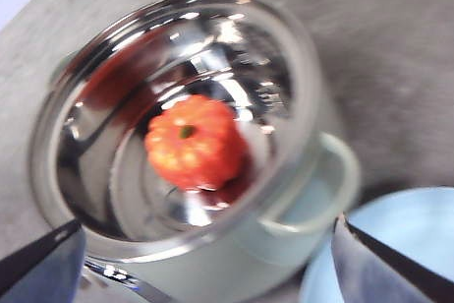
[request] Gripper should approach the shiny metal inner bowl at pixel (222, 46). Up or down in the image?
[reply] up
[request] Would the gripper be moving toward the shiny metal inner bowl at pixel (222, 46) if it shifted to the right? Write 1 for yes and 0 for no.
[reply] 1
